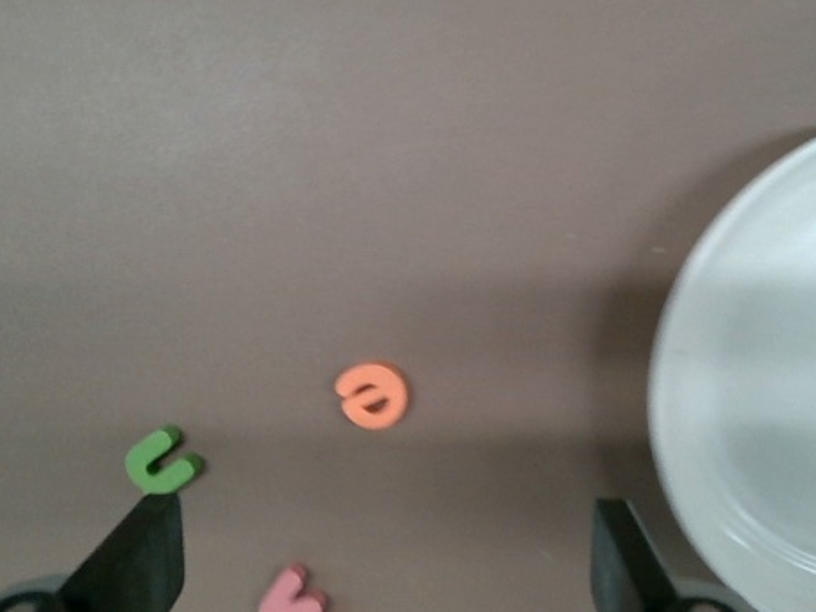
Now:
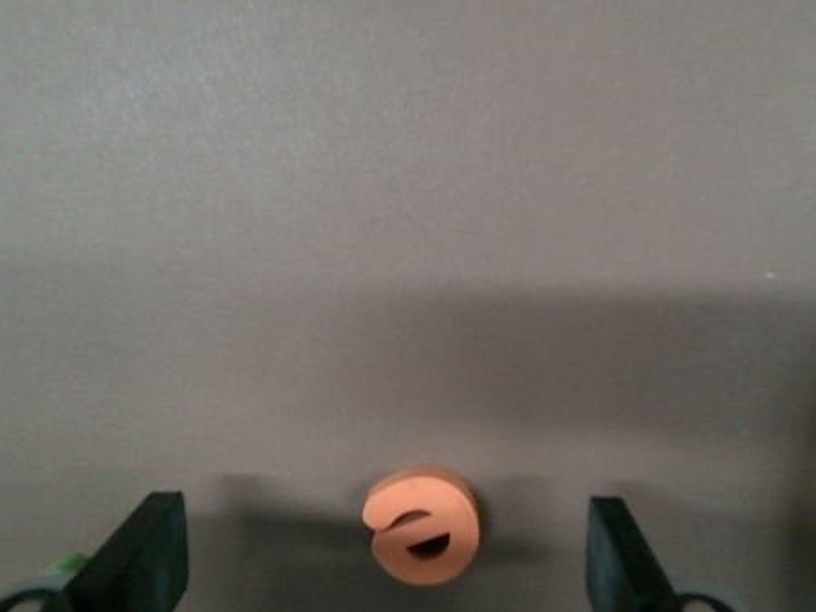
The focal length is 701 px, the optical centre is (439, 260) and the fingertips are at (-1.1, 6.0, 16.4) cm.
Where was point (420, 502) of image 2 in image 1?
[371, 380]
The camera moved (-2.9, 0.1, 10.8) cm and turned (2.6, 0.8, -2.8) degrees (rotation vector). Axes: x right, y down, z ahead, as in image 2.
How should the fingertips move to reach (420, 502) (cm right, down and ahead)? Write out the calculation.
Same point in image 1: (371, 380)
Lens distortion: small
With the camera's turn undone = (371, 380) rotated by (-2.6, -0.8, 2.8) degrees = (354, 409)
Parallax in y = 409 − 502 = -93 px
Pixels from centre = 409 − 260 = 149 px
Depth = (focal length × move down − pixels from centre × move ahead) ÷ parallax = (701 × 0.1 − 149 × 10.8) ÷ (-93) = (70.1 − 1609.2) ÷ (-93) = -1539.1 ÷ (-93) = 16.5 cm
Right of the camera = (x − centre x) × depth ÷ focal length = (420 − 439) × 16.5 ÷ 701 = -0.4 cm
Down from the camera = (y − centre y) × depth ÷ focal length = (502 − 260) × 16.5 ÷ 701 = 5.7 cm
Offset = (right, down, depth) − fingertips = (-0.4, 5.7, 16.5) − (-1.1, 6.0, 16.4) = (0.7, -0.3, 0.1) cm
Between the fingers? yes
